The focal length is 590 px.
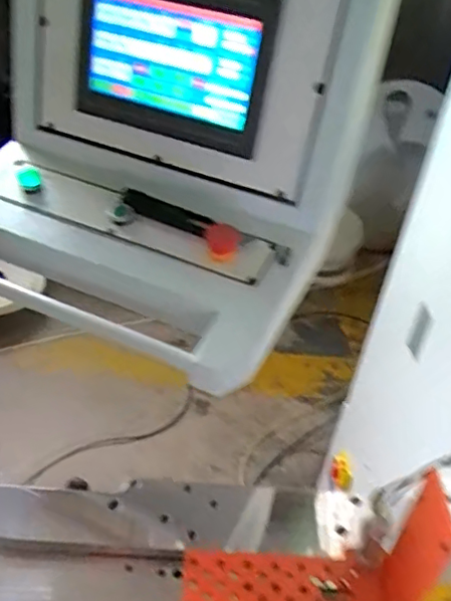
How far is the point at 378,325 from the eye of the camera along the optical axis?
125.0 centimetres

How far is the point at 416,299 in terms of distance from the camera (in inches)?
42.52

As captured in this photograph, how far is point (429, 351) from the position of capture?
3.347 feet

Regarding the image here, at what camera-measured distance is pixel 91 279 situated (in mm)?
763

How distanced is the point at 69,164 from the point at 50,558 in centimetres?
51.7

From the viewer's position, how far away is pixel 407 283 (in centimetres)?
112.1

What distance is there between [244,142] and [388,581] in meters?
0.544

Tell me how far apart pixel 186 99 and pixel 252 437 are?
1481mm

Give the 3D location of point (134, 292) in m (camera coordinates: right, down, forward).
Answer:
(-0.117, -0.009, 0.756)

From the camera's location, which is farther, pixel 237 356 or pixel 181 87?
pixel 181 87

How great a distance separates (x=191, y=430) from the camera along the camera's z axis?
208.1cm

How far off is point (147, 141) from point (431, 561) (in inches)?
23.49

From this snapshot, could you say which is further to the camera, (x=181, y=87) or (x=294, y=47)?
(x=181, y=87)

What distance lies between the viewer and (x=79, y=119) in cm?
81.4

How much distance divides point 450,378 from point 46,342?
1725 millimetres

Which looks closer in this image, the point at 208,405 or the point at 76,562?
the point at 76,562

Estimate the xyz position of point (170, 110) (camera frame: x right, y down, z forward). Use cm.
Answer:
(-7.2, -24.7, 77.4)

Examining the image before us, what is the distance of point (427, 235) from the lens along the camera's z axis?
1056 millimetres

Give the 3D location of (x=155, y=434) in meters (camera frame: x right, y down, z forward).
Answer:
(-0.249, 0.474, 2.085)

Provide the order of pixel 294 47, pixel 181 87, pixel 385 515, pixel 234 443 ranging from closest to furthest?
pixel 385 515 → pixel 294 47 → pixel 181 87 → pixel 234 443

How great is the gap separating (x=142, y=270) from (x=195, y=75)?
260 mm

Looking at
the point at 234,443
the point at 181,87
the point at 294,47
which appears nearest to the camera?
the point at 294,47

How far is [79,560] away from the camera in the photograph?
2.354 ft
